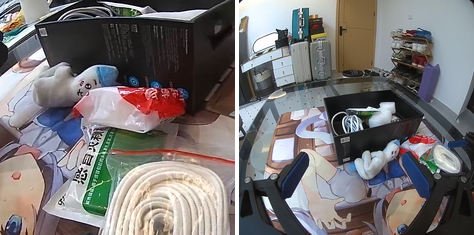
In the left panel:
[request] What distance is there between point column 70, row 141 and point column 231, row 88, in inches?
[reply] 5.6 inches
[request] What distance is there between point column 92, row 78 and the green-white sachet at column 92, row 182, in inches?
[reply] 3.4 inches
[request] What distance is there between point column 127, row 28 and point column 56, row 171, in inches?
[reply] 4.4 inches
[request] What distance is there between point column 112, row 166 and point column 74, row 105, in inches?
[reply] 3.8 inches
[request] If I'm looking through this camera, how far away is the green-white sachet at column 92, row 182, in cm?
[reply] 12.8 centimeters
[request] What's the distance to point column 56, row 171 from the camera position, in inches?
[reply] 6.4 inches
